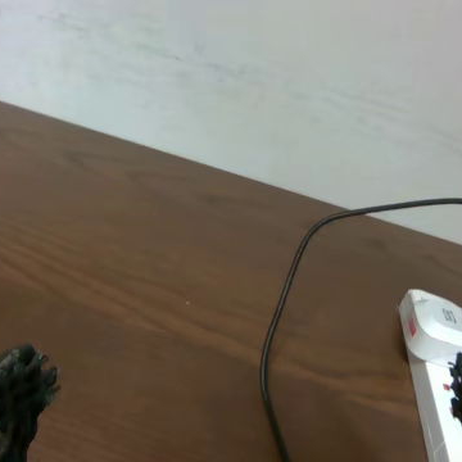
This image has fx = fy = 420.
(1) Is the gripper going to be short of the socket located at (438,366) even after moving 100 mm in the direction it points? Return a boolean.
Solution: true
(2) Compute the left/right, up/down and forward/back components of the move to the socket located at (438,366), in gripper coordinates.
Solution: right: 154 mm, down: 165 mm, forward: 184 mm
